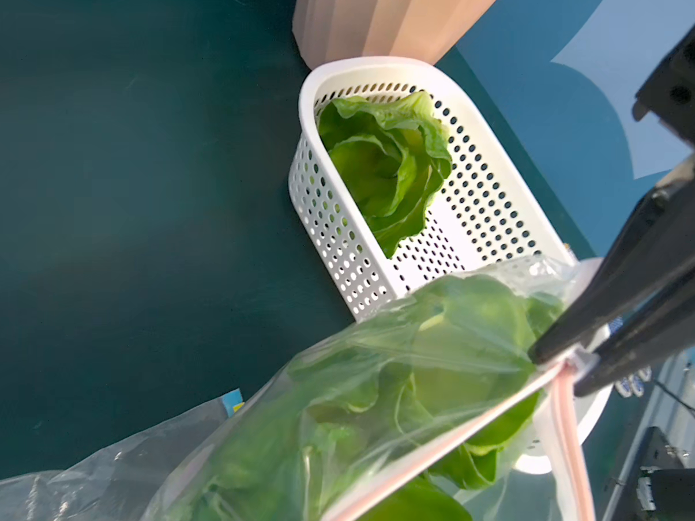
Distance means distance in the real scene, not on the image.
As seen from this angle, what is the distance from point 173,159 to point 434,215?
0.929ft

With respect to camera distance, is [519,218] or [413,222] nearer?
[413,222]

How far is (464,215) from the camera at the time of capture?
0.465 m

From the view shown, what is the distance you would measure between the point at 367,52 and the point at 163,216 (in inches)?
9.82

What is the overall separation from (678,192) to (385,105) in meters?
0.266

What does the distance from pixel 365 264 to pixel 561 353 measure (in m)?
0.178

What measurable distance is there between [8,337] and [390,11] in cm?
38.0

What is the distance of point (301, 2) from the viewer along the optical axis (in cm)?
44.3

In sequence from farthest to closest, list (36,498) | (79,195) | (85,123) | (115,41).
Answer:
(115,41)
(85,123)
(79,195)
(36,498)

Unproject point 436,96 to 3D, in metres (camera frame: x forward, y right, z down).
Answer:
(0.428, 0.087, -0.151)

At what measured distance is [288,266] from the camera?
0.334 meters

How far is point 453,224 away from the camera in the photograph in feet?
1.536

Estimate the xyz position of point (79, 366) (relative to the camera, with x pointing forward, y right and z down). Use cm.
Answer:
(22.0, -16.8, 6.2)

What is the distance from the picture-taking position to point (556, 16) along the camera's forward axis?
627 mm

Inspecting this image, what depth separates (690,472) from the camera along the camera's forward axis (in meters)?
0.446

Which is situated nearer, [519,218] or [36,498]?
[36,498]

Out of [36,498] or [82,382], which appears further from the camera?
[82,382]

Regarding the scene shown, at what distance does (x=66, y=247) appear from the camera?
246 mm

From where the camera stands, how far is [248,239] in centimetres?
32.4

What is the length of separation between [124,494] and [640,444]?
23.58 inches

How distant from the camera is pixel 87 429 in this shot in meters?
0.208

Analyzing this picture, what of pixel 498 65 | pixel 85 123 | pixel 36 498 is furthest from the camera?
pixel 498 65

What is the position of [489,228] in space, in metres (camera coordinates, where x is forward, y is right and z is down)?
(0.458, 0.155, -0.029)
